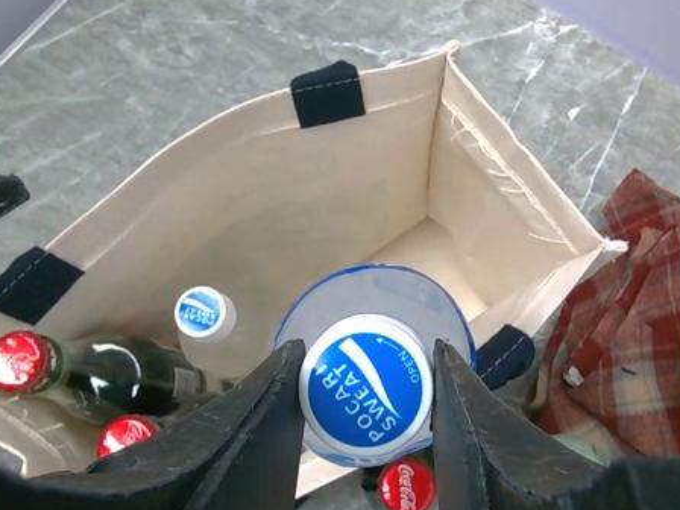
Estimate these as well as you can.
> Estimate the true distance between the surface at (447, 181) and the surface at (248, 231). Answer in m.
It's about 0.149 meters.
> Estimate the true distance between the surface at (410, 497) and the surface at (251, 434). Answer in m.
It's about 0.207 meters.
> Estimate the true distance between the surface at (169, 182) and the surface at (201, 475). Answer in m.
It's about 0.286 meters.
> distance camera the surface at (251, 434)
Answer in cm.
Looks like 9.1 centimeters.
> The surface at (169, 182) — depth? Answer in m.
I'd estimate 0.339 meters.
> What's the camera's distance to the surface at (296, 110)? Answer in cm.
It's 33.6 centimeters away.
